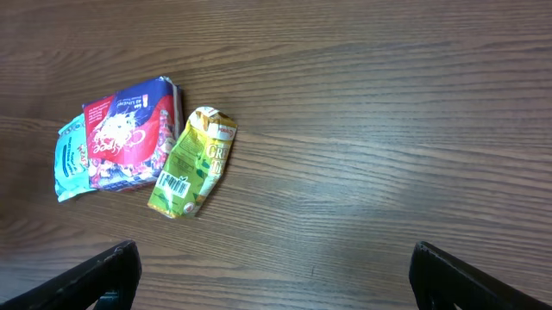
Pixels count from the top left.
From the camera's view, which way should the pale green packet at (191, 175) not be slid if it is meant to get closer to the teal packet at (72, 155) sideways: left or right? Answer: right
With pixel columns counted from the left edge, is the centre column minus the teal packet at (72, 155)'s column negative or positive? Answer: positive
